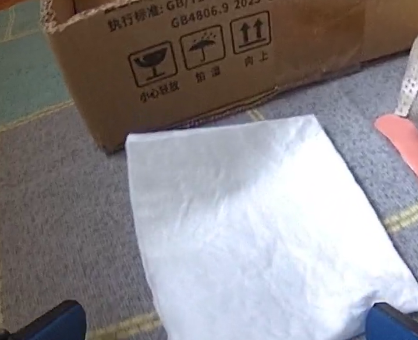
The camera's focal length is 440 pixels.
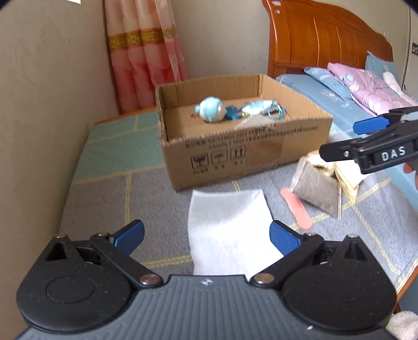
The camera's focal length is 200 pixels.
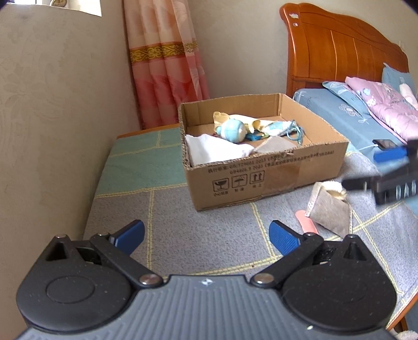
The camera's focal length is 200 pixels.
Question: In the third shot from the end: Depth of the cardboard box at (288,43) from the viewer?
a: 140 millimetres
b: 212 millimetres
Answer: b

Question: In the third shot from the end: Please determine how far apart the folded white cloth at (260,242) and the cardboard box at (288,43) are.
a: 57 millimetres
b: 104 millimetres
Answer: b

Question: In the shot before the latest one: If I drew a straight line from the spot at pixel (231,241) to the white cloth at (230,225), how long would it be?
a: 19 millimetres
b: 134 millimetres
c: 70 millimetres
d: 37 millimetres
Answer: a

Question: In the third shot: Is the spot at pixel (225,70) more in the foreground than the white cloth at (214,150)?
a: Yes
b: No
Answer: b

